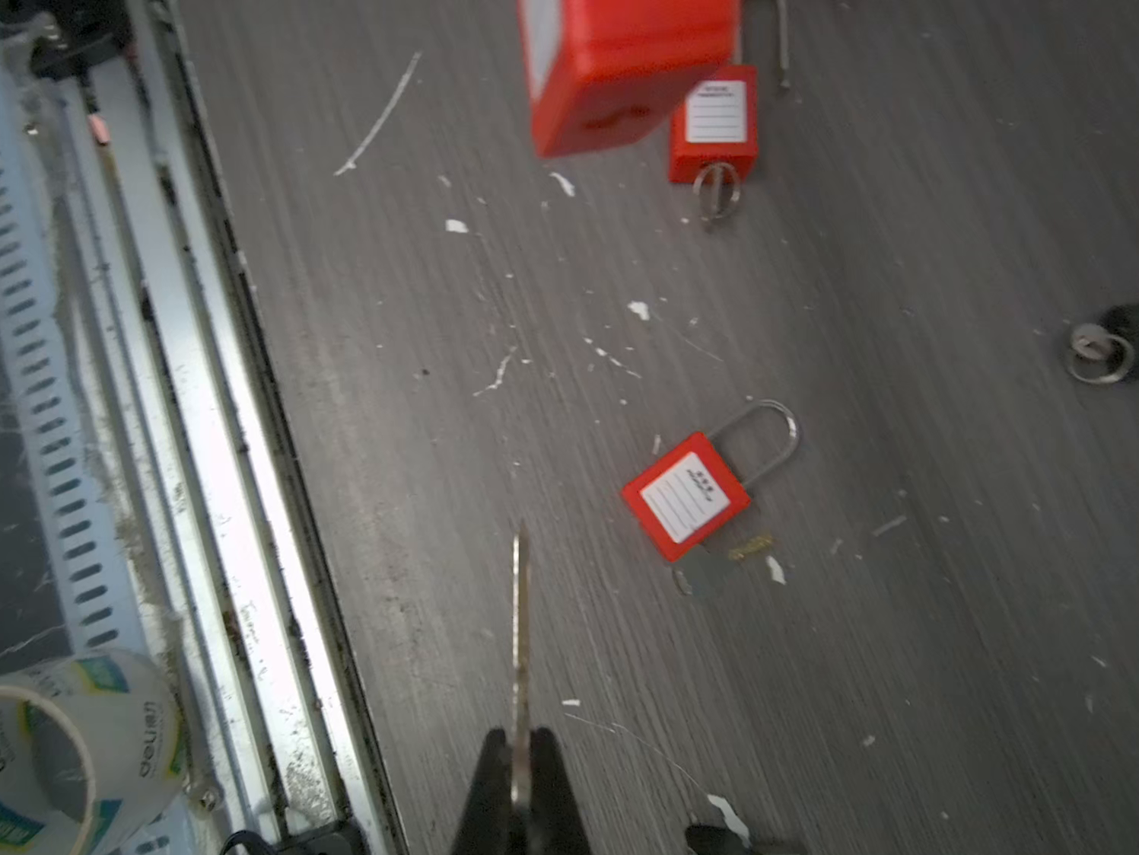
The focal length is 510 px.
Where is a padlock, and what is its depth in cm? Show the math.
Pixel: (685, 496)
Edge pixels: (690, 435), (745, 508)
Size in the image = √((745 − 690)² + (508 − 435)²) = 91 px
True size ≈ 3.9 cm
Depth = focal length × true size / size in the image = 510 × 3.9 / 91 = 21.9 cm
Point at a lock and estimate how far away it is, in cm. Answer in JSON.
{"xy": [716, 125], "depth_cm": 24.5}
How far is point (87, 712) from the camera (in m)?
0.22
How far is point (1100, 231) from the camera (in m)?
0.25
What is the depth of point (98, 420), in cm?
27.5
